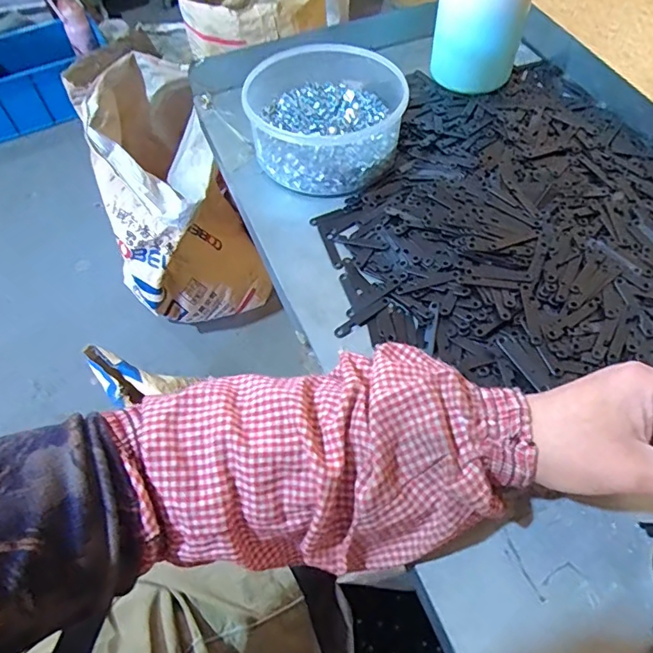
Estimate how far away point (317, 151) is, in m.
0.452
